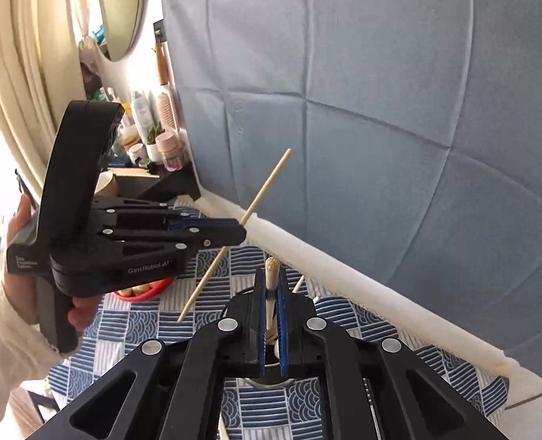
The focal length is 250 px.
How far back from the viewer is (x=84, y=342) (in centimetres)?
35.4

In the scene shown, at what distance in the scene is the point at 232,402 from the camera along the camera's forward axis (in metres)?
0.31

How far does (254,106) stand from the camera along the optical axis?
388mm

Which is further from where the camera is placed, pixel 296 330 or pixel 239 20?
pixel 239 20

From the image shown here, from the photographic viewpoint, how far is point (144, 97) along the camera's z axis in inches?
23.82

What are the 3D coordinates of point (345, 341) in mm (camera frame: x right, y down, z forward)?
(24, 39, 69)

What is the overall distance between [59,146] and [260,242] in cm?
48.3

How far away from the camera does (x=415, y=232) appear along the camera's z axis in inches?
12.50

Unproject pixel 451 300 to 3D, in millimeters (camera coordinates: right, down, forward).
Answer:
(320, 144, 329)

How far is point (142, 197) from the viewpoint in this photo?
0.59 meters

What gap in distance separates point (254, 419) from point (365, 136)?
1.456 ft

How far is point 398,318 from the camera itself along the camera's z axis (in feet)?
1.30

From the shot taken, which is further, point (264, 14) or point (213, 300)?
point (213, 300)

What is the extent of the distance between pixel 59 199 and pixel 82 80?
1.12m

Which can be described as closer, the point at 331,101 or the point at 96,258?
the point at 96,258

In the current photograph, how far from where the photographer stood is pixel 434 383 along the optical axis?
0.04 m

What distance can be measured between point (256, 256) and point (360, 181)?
27.4 centimetres

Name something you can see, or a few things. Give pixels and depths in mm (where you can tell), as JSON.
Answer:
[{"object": "holder", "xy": [272, 379], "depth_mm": 297}, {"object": "chopstick", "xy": [266, 185]}]
